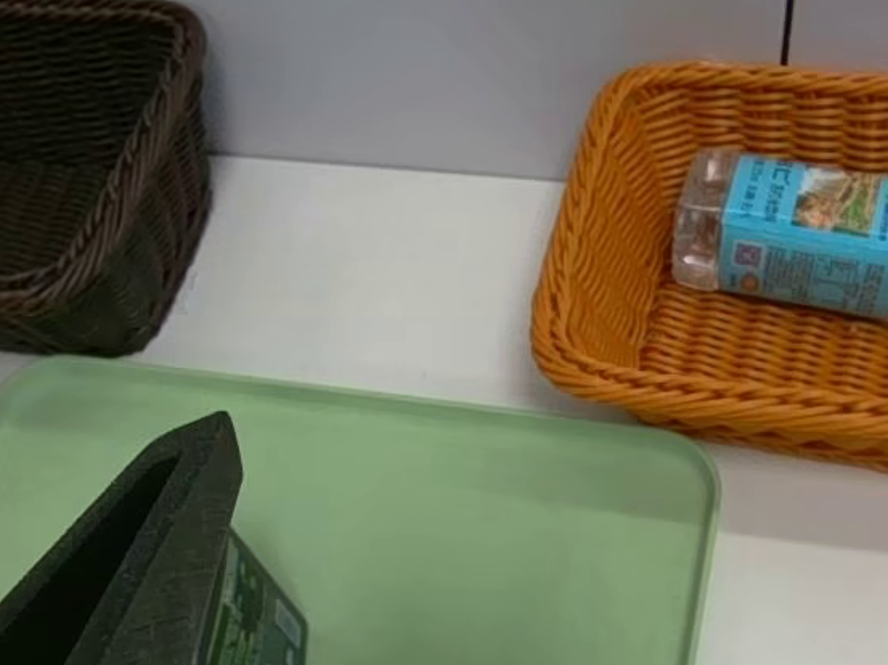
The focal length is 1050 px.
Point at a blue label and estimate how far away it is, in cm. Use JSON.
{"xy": [816, 220], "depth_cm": 47.2}
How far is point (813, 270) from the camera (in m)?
0.481
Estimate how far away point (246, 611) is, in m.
0.396
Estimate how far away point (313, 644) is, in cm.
46.8
